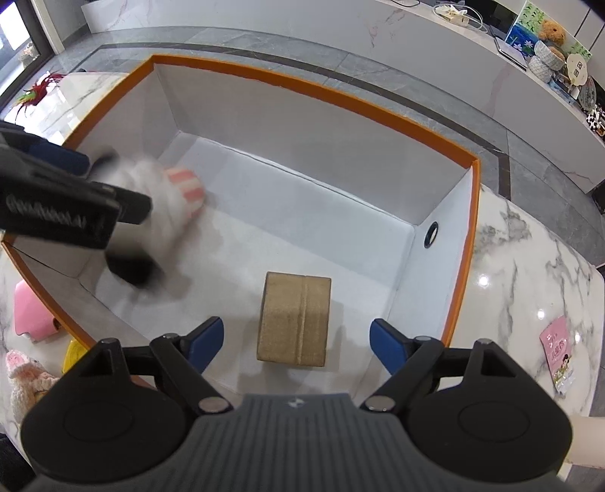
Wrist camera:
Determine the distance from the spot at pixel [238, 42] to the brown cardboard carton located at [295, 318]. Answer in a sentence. The distance is about 143.1 cm.
